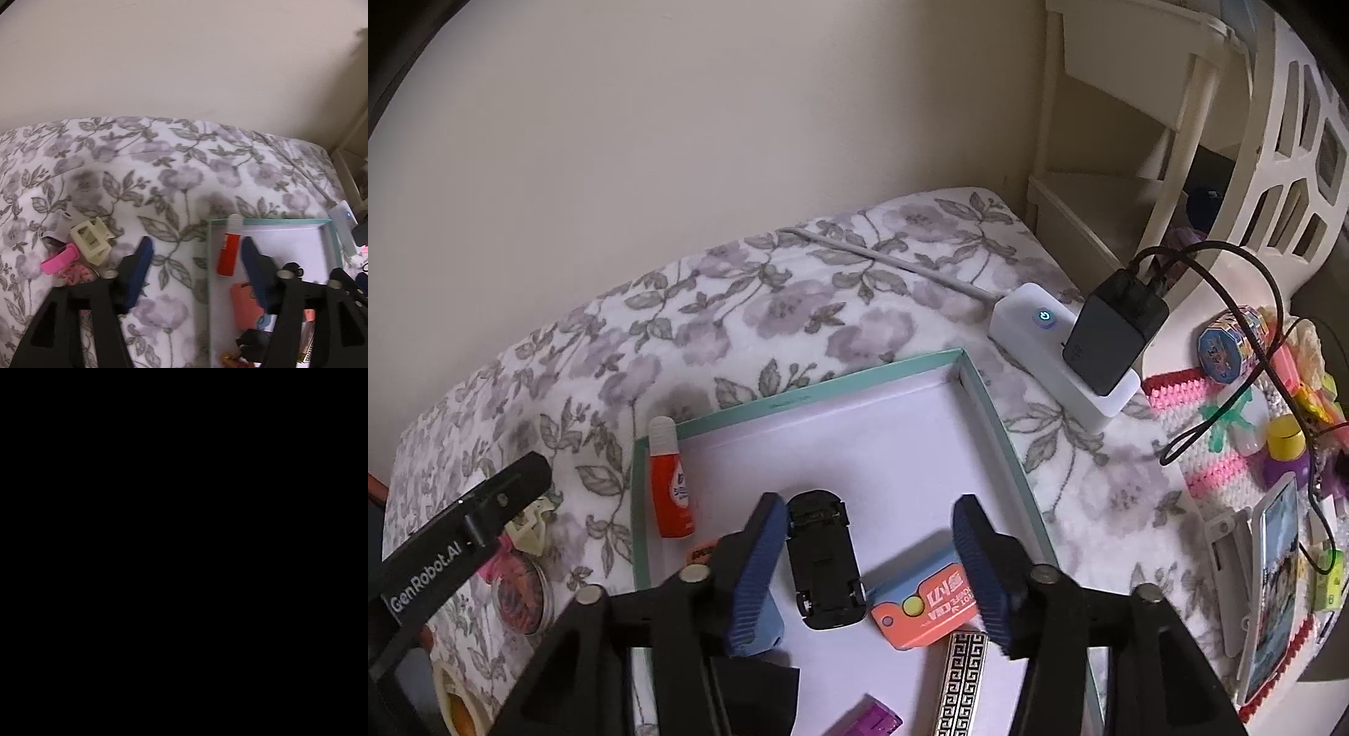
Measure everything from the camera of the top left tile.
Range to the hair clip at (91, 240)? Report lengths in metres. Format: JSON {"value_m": 0.19}
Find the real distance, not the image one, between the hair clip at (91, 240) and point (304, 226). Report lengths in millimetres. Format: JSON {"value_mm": 310}
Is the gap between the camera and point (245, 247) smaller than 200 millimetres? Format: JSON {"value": true}
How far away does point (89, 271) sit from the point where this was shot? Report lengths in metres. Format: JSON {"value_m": 0.16}
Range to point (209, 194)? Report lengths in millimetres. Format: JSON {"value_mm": 265}
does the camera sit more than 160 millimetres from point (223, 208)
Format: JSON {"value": true}
